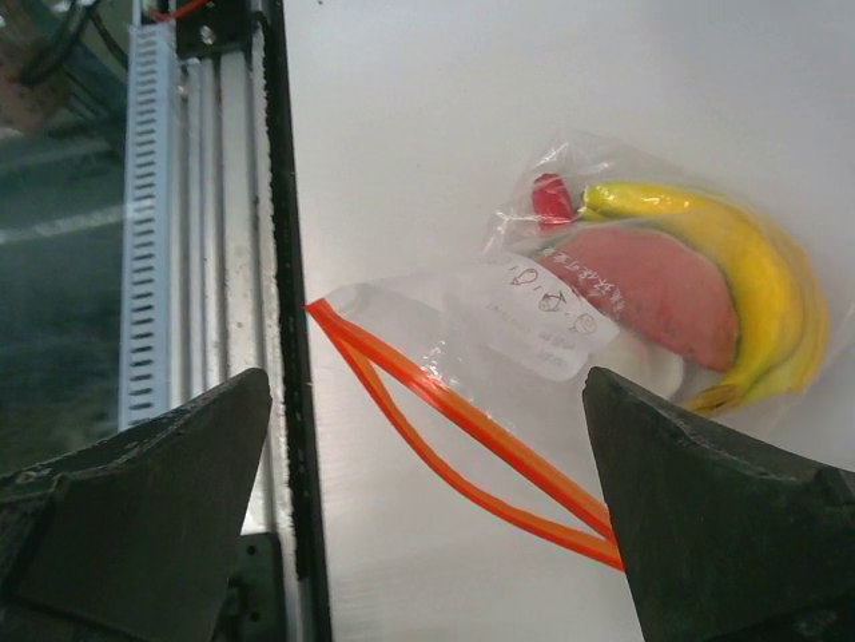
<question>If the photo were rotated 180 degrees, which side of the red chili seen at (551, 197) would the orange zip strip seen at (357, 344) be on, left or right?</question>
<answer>Right.</answer>
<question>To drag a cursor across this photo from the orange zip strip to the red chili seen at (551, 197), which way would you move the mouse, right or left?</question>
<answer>Right.</answer>
